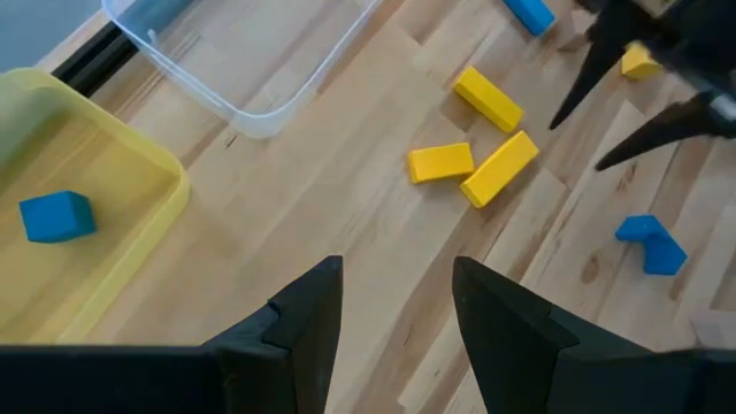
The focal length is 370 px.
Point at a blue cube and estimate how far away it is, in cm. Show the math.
Position in the image: (56, 215)
Edges: (51, 193), (64, 240)
Span in the image = sqrt((64 - 51)**2 + (240 - 193)**2) = 49 px
Real span ~ 3.3 cm
Distance from the camera = focal length * real span / span in the image = 370 * 3.3 / 49 = 24.9 cm
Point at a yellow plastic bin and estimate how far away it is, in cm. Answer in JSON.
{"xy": [86, 276], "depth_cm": 28.3}
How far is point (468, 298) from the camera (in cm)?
9.4
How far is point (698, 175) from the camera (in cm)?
44.5
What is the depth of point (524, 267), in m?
0.374
